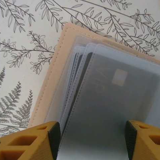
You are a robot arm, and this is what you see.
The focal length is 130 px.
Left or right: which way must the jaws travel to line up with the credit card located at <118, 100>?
Right
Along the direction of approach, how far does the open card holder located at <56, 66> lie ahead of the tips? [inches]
1.2 inches
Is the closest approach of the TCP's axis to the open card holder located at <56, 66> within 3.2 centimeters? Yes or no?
No
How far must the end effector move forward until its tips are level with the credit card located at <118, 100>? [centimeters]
1.0 centimeters
